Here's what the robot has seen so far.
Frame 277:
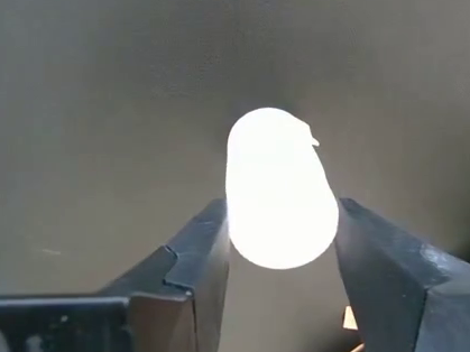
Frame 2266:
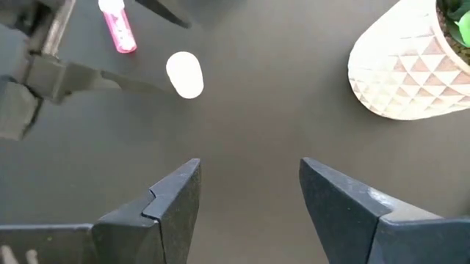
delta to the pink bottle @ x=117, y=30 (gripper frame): left: 15 centimetres, up: 7 centimetres, forward: 21 centimetres
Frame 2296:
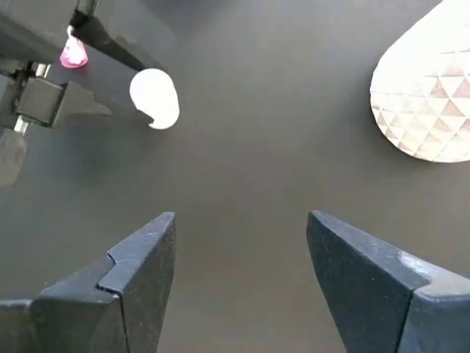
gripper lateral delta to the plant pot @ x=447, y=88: right: 14 centimetres
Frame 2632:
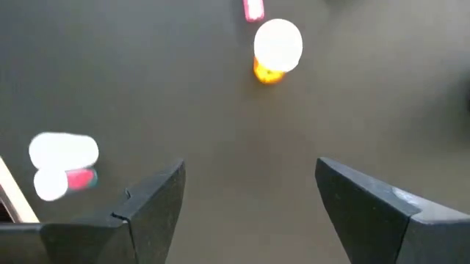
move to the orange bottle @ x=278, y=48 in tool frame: right: 3 centimetres, up: 5 centimetres, forward: 14 centimetres
